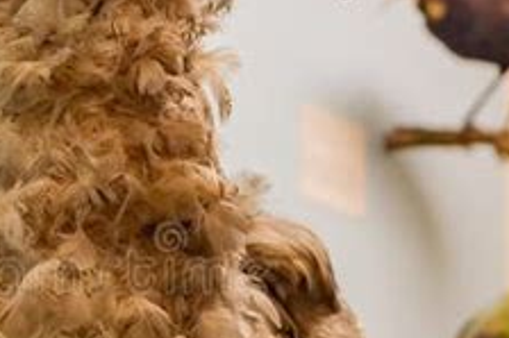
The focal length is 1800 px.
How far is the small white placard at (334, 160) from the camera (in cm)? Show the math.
Edge pixels: (334, 109), (334, 211)
Real span: about 10.4 cm
Apparent span = 211 - 109 = 102 px
Depth = focal length * real span / apparent span = 1800 * 10.4 / 102 = 183.5 cm
